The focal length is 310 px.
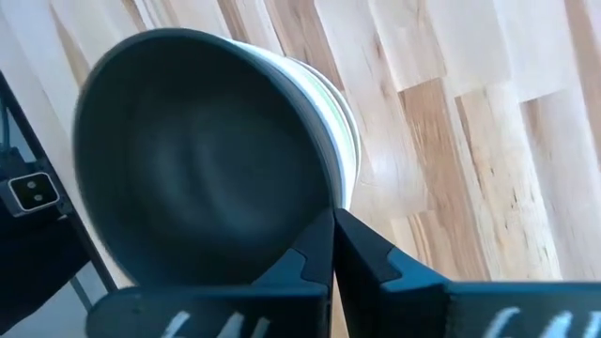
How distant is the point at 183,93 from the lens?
0.15 m

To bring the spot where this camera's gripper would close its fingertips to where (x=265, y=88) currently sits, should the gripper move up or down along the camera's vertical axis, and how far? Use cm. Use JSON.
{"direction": "up", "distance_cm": 6.0}

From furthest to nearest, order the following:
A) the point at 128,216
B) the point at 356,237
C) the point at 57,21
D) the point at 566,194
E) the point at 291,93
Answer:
the point at 57,21 > the point at 566,194 > the point at 128,216 > the point at 291,93 > the point at 356,237

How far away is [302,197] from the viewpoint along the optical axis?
0.552 ft

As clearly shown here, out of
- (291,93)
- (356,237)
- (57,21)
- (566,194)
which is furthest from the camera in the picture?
(57,21)

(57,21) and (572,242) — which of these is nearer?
(572,242)

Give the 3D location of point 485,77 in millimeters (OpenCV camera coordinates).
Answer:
(144, -75, 244)

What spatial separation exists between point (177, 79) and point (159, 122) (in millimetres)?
27

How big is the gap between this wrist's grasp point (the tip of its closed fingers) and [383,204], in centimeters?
19.9

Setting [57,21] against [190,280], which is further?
[57,21]

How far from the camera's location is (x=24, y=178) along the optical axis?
1.219 ft

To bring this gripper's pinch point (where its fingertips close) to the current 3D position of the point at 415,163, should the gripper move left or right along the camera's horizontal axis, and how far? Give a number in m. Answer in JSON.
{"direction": "right", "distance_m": 0.089}

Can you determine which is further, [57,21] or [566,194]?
[57,21]

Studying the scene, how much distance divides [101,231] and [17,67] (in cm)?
36.6

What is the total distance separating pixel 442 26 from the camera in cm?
24.0

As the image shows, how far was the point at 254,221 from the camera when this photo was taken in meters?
0.18

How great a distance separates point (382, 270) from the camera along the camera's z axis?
0.207 ft

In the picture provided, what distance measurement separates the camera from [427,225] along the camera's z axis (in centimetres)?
29.2

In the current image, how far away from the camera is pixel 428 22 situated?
24.2 cm

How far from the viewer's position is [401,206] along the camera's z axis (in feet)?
0.96

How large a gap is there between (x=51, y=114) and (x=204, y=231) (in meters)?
0.34

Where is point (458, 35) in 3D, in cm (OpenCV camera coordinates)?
(12.0, -10.7, 23.9)

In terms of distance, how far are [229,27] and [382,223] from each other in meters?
0.24

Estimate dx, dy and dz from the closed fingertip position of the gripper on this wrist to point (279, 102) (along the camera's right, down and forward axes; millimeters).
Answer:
(-25, -53, 48)

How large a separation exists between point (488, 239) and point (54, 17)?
0.50 metres

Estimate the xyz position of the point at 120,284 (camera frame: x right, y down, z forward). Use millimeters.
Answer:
(-266, 164, 430)

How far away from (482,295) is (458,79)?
254mm
